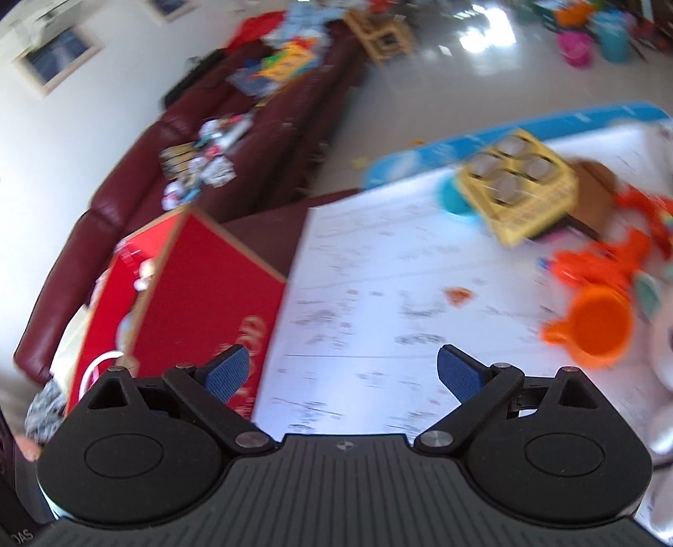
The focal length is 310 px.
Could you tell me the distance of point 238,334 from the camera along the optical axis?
415mm

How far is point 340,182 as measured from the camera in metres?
1.520

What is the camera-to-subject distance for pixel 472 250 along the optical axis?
1.168ft

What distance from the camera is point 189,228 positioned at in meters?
0.355

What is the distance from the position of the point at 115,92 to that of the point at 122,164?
1.892 feet

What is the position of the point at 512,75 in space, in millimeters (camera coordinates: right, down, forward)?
(922, -1096, 1307)

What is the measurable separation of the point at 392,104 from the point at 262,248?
1.550 meters

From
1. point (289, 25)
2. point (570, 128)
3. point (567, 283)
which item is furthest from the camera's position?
point (289, 25)

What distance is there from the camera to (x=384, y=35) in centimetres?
203.5

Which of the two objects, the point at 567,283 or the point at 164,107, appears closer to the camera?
the point at 567,283

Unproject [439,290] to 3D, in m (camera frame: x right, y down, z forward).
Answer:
(0.109, 0.019, 0.356)

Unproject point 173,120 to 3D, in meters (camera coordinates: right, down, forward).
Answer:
(-1.051, -0.928, 1.549)

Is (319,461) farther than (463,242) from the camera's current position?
No

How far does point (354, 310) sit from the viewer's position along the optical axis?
1.343ft

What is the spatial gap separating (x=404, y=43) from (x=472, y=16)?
1.041 metres

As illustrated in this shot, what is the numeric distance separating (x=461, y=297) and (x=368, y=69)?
252.6cm

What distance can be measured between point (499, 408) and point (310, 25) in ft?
8.716

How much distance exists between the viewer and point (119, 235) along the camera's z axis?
4.288 feet

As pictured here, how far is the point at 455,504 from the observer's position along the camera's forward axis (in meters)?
0.038

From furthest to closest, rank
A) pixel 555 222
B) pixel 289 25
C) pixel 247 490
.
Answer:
pixel 289 25 > pixel 555 222 > pixel 247 490

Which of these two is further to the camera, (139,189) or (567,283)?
(139,189)

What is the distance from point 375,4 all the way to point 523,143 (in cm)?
274.0

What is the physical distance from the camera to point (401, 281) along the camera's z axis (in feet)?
1.284
